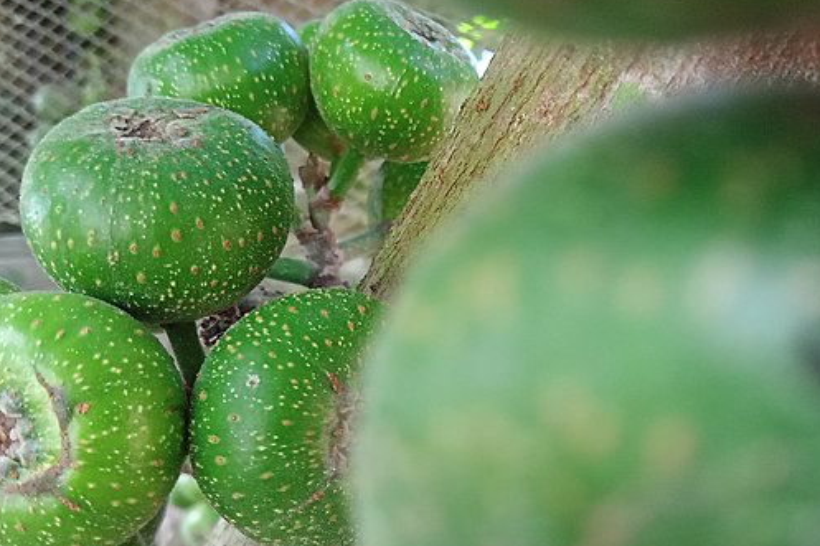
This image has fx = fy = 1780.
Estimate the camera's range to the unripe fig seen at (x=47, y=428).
25.5 cm

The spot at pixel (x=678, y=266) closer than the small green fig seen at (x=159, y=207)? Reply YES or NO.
YES

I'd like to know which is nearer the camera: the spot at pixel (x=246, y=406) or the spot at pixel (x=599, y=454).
the spot at pixel (x=599, y=454)

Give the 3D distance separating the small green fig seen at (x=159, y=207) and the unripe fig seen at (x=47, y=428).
3.7 cm

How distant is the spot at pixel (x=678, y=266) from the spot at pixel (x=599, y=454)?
1.7 cm

